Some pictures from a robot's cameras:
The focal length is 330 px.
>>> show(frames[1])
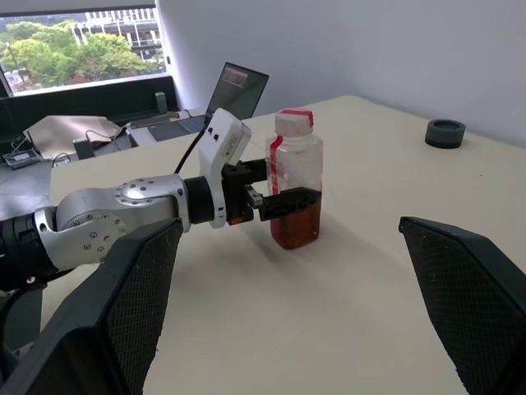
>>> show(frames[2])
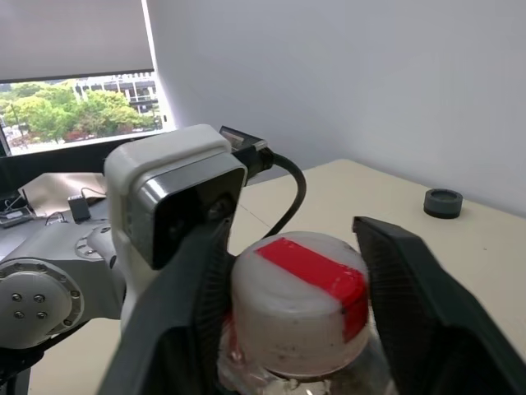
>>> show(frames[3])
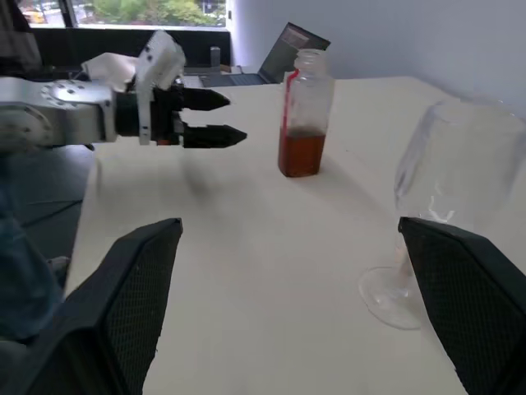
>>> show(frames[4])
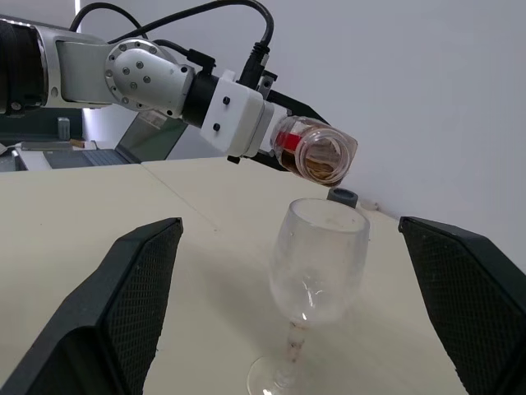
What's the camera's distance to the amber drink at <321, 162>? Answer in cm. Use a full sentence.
The amber drink at <321, 162> appears at a camera distance of 23.8 centimeters.
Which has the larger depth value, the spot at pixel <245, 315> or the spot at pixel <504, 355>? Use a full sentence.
Between the spot at pixel <245, 315> and the spot at pixel <504, 355>, the one lying at greater depth is the spot at pixel <245, 315>.
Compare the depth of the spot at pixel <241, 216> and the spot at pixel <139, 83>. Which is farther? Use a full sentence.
Between the spot at pixel <241, 216> and the spot at pixel <139, 83>, the more distant from the lens is the spot at pixel <241, 216>.
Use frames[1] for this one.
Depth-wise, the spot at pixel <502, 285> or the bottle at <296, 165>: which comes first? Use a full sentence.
Between the spot at pixel <502, 285> and the bottle at <296, 165>, the one more in the foreground is the spot at pixel <502, 285>.
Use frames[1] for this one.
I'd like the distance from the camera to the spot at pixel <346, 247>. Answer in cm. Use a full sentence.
The camera is separated from the spot at pixel <346, 247> by 37.9 centimeters.
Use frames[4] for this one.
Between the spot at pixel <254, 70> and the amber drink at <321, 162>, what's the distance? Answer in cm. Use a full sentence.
The actual distance between the spot at pixel <254, 70> and the amber drink at <321, 162> is close to 8.1 centimeters.
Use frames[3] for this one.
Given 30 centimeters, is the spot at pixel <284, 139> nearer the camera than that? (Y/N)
N
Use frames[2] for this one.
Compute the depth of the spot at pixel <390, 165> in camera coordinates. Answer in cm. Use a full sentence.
From the lens, the spot at pixel <390, 165> is about 76.9 centimeters away.
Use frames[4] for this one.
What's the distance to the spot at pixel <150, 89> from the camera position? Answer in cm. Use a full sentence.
The spot at pixel <150, 89> has a depth from the camera of 25.3 centimeters.
